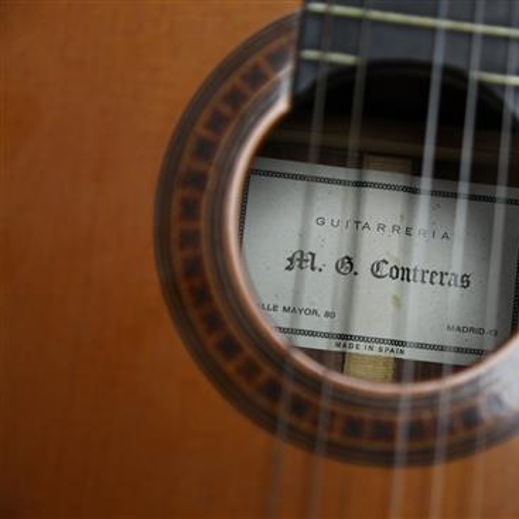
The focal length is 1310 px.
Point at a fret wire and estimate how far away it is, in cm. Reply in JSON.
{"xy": [328, 57], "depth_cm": 33.9}
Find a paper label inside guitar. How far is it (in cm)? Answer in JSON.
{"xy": [389, 260], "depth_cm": 40.4}
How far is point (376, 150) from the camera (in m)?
0.40
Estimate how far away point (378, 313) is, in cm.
40.4
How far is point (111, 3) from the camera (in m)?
0.34
